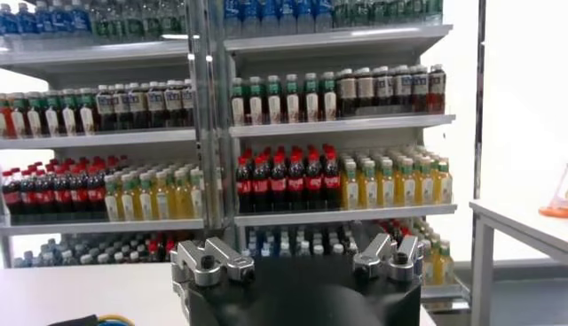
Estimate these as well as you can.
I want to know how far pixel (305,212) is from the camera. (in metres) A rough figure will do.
1.16 m

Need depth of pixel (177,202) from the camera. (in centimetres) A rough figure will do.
120 cm

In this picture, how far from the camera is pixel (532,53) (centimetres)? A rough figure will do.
152 cm

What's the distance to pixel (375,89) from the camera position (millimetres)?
1156 mm

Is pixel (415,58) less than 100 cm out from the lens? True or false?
false

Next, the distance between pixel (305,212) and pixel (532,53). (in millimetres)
1475 mm

